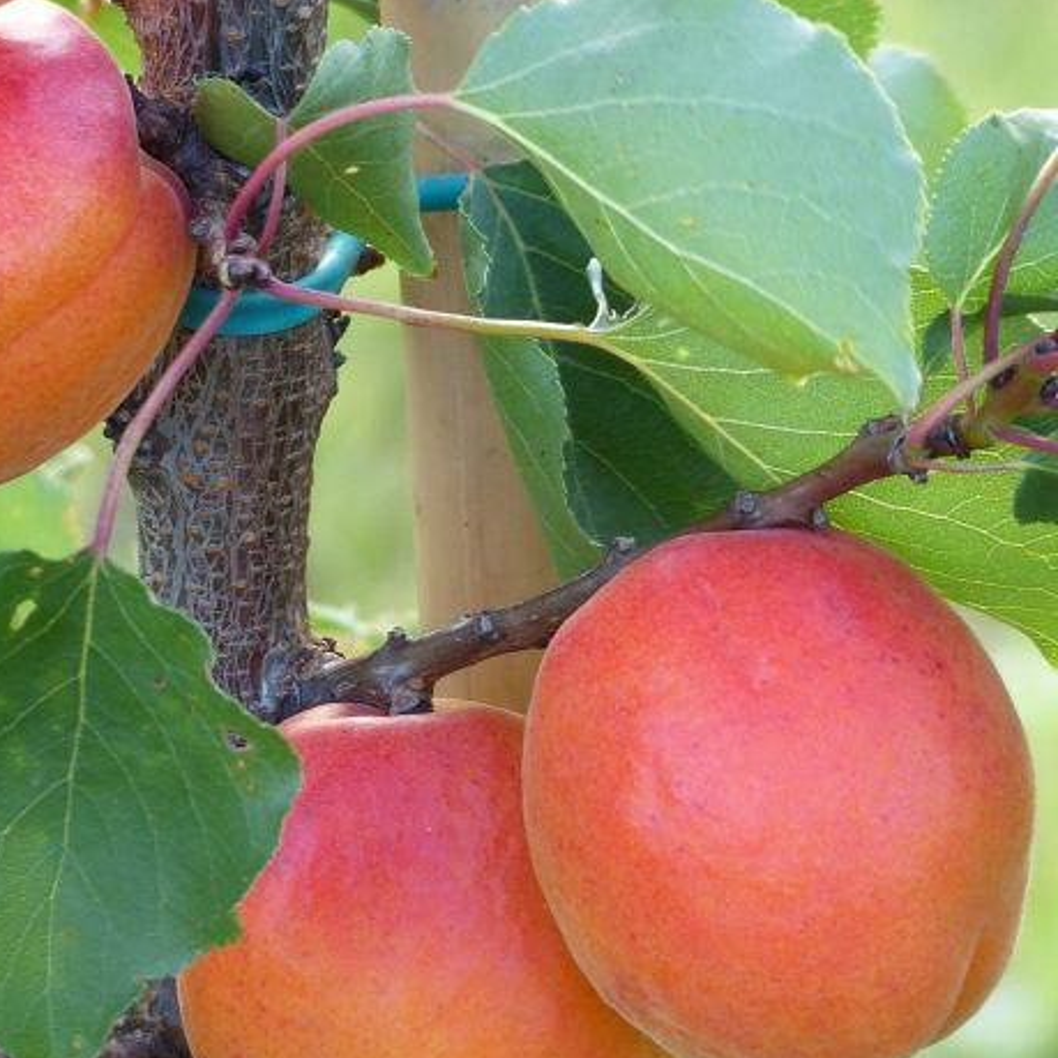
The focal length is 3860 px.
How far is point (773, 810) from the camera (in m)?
0.34
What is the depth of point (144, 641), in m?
0.34
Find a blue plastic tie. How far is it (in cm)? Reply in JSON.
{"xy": [351, 245], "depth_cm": 38.7}
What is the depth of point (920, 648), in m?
0.34
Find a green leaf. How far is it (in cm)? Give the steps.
Position in the image: (61, 807)
Endpoints: (12, 1054), (111, 572)
Size in the image = √((111 - 12)² + (1054 - 572)²) = 492 px
Physical size ≈ 4.3 cm
Depth = focal length × physical size / size in the image = 3860 × 4.3 / 492 = 33.7 cm
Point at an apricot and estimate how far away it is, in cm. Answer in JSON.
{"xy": [780, 805], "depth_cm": 33.8}
